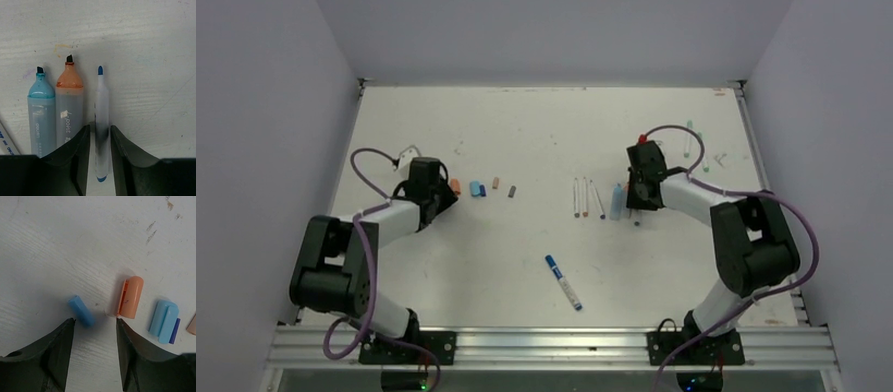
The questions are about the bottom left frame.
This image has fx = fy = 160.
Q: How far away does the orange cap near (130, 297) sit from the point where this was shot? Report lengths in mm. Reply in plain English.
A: Estimated at 146 millimetres.
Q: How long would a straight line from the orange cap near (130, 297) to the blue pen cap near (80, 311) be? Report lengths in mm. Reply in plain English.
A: Around 48 millimetres.
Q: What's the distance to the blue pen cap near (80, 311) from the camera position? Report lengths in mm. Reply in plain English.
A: Somewhere near 149 millimetres.
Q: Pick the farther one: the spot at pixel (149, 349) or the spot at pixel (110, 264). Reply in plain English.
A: The spot at pixel (110, 264) is farther.
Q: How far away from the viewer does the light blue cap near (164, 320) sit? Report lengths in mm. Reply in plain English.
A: The depth is 163 millimetres.
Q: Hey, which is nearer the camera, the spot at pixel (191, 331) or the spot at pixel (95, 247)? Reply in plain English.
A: The spot at pixel (95, 247) is nearer the lens.
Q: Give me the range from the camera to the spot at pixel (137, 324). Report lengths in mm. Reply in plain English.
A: Around 173 millimetres.
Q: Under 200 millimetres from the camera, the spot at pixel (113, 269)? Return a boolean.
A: True
